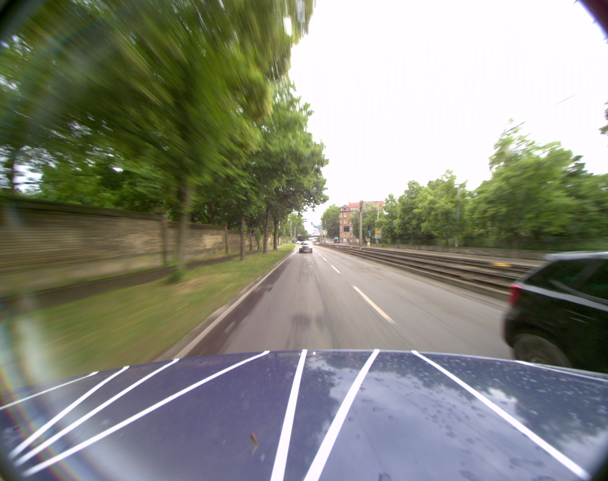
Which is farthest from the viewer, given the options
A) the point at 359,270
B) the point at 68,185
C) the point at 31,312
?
the point at 68,185

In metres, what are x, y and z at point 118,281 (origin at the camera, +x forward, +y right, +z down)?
(8.03, -7.02, 1.43)

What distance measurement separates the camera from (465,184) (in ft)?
95.0

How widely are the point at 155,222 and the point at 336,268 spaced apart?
9696mm

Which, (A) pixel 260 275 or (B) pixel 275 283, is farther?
(A) pixel 260 275

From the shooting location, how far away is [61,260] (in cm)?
657

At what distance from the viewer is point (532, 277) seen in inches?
89.4

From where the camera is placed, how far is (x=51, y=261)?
6281mm

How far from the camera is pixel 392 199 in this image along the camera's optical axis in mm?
50077

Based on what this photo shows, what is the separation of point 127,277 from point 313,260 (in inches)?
450

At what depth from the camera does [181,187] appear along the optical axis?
19.4 feet

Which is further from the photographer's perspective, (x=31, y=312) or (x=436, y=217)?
(x=436, y=217)

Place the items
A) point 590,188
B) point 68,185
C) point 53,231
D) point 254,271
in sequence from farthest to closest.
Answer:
1. point 68,185
2. point 590,188
3. point 254,271
4. point 53,231

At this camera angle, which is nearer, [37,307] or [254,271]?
[37,307]

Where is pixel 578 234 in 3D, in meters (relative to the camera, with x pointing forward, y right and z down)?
(23.19, 29.65, -0.93)

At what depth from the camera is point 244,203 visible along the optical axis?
13188 millimetres

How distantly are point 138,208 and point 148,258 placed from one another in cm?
1826

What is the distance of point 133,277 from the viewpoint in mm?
8690

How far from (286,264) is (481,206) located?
2004 centimetres

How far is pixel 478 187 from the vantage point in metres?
22.3

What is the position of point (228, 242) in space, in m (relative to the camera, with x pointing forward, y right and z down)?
(19.81, -7.13, -0.03)

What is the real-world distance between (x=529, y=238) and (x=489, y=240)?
7027 millimetres

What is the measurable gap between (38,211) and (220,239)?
1253cm
